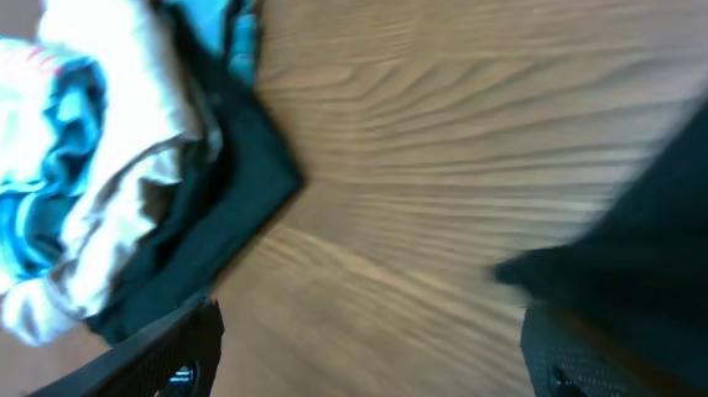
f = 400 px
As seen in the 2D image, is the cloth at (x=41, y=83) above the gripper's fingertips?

Yes

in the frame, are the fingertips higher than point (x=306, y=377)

Yes

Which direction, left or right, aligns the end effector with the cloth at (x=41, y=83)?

Left

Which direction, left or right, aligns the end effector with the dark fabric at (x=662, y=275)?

Right

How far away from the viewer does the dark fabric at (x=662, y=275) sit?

Approx. 14.8 centimeters

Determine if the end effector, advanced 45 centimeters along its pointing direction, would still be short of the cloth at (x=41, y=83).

No

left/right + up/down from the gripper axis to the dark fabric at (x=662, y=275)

Right: 10.8 centimeters and down: 2.5 centimeters

